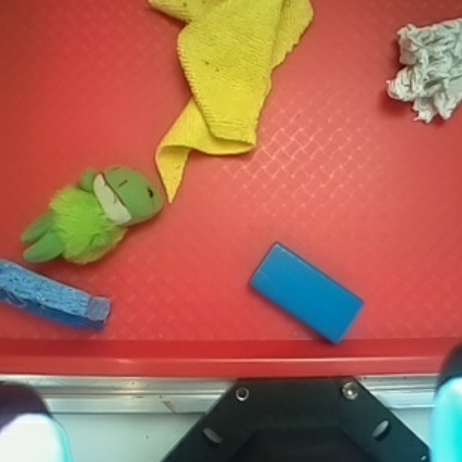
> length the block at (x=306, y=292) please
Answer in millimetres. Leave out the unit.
64
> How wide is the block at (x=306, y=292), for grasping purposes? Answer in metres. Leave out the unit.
0.031
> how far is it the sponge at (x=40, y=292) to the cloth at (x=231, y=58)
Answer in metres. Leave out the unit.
0.175
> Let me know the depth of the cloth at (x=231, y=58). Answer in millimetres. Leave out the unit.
293
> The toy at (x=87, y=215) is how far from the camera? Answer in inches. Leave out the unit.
10.9
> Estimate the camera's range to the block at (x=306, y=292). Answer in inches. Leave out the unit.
11.1
